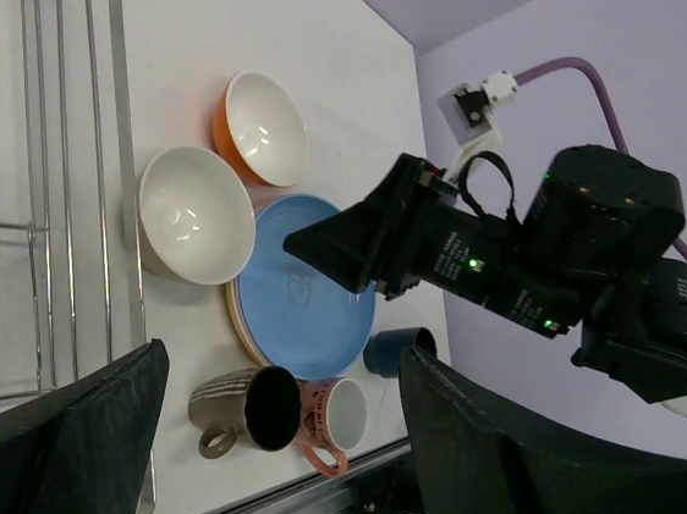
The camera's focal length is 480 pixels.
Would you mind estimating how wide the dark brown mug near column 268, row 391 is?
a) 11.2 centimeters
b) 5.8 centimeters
b
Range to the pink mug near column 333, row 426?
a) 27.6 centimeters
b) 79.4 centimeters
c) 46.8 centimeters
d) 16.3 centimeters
c
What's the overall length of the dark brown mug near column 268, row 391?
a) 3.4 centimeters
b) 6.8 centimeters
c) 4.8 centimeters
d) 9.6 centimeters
d
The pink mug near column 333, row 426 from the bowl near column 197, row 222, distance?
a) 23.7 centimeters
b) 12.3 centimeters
a
